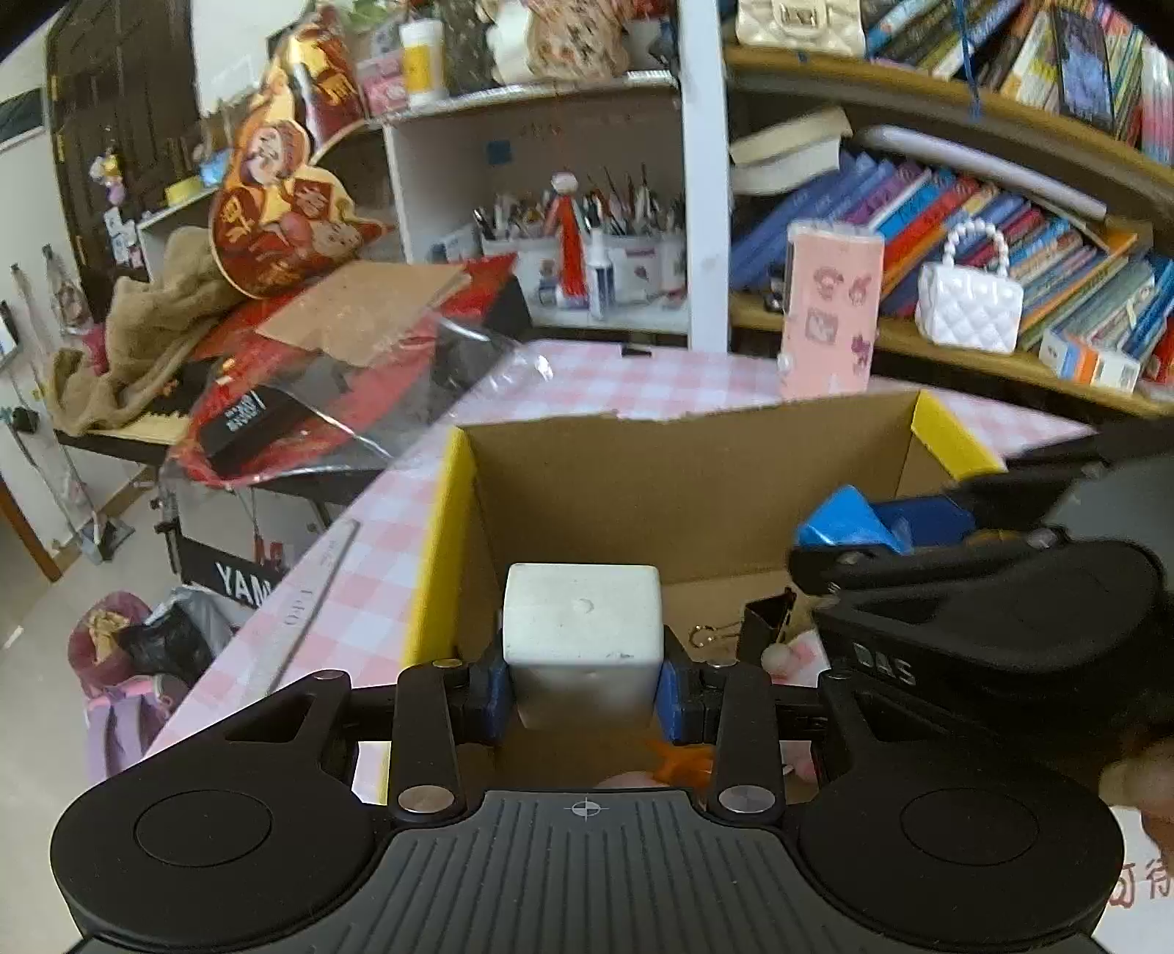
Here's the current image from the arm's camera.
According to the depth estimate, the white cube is five inches from the camera.
